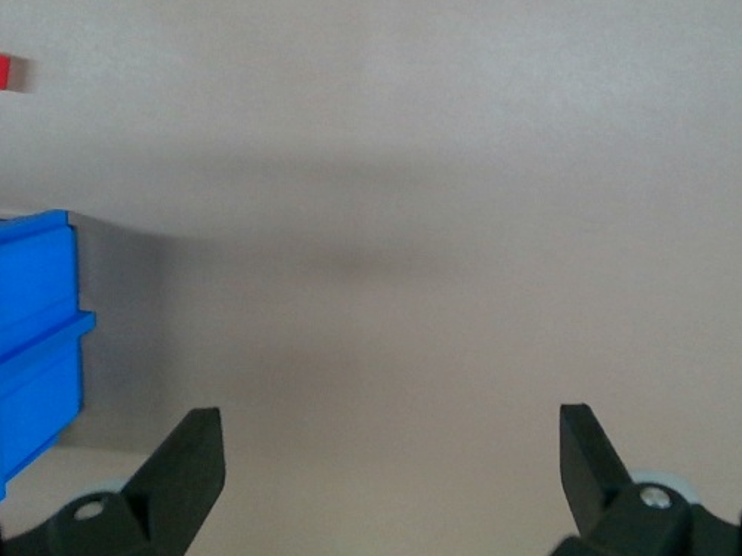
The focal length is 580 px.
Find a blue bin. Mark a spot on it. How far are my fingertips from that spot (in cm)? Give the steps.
Where the fingertips would meet: pixel (392, 414), depth ≈ 16.4 cm
Blue bin: pixel (19, 325), depth ≈ 54.5 cm
Ahead = object depth - fingertip depth = 54.5 - 16.4 = 38.1 cm
Right of the fingertips ≈ -38.2 cm
Down from the fingertips ≈ 5.5 cm
Total distance = √(ahead² + right² + down²) = √(38.1² + (-38.2)² + 5.5²) = 54.2 cm
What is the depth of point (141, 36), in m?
0.588
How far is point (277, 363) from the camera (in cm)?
64.3
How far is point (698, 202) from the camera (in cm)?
58.9
